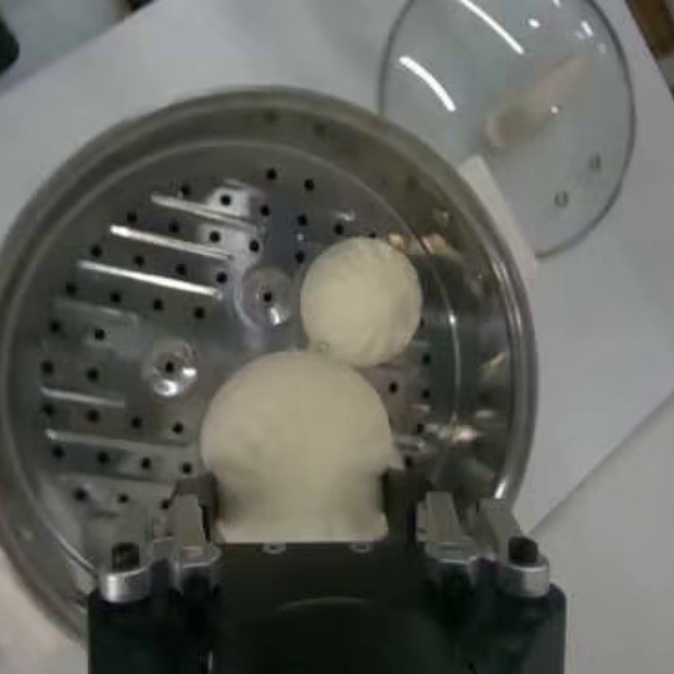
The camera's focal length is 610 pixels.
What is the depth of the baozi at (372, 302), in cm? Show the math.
Physical span ~ 7.0 cm
Edge pixels: (301, 302), (422, 302)
Apparent span = 422 - 301 = 121 px
Depth = focal length * physical span / apparent span = 610 * 7.0 / 121 = 35.3 cm
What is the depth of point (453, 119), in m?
0.561
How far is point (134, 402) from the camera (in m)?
0.351
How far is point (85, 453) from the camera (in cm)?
34.6
